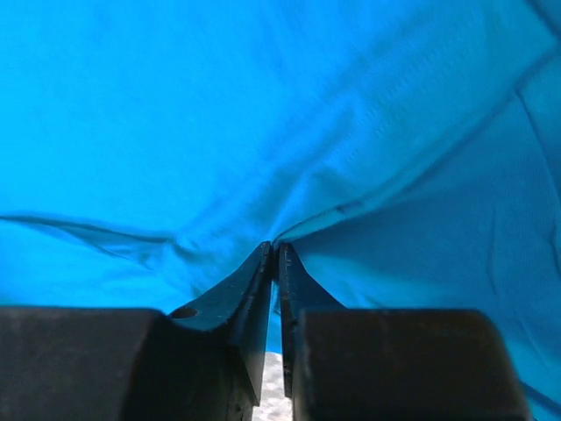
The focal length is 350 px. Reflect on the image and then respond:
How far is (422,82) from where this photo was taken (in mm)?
119

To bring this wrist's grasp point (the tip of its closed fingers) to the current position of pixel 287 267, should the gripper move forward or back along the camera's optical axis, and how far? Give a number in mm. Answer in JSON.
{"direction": "back", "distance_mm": 34}

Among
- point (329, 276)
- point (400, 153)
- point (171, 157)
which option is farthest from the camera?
point (171, 157)

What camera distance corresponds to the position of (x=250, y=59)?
0.477 feet

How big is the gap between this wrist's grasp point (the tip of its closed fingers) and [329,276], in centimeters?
3.0

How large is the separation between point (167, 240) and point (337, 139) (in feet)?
0.40

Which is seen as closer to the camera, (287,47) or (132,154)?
(287,47)

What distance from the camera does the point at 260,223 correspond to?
17.0 centimetres

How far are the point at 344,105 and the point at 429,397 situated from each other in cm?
11.9

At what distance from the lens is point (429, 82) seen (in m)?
0.12

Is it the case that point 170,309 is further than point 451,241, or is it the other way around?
point 170,309

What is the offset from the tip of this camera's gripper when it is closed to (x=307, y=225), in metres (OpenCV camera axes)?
(0.014, -0.011, 0.006)

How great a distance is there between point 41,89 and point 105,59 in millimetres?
66

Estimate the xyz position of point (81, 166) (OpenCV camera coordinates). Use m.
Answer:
(-0.132, -0.027, 0.220)

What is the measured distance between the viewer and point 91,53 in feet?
0.61

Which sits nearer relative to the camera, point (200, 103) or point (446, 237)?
point (446, 237)

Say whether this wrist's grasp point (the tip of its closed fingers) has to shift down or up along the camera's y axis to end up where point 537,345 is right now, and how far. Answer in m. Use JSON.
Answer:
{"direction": "down", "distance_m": 0.034}

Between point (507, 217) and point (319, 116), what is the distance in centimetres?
7.9

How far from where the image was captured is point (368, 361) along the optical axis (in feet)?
0.10

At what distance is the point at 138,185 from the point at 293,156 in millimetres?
104

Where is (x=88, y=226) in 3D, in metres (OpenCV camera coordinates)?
(-0.138, 0.013, 0.238)

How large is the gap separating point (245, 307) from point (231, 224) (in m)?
0.09

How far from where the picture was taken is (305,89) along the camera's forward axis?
139mm

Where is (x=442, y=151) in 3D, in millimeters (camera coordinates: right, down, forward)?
(55, -21, 123)

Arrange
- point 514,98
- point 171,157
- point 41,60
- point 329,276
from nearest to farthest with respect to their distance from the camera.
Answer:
point 514,98 → point 329,276 → point 171,157 → point 41,60

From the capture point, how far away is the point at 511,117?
0.364ft

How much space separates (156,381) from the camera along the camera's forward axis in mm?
43
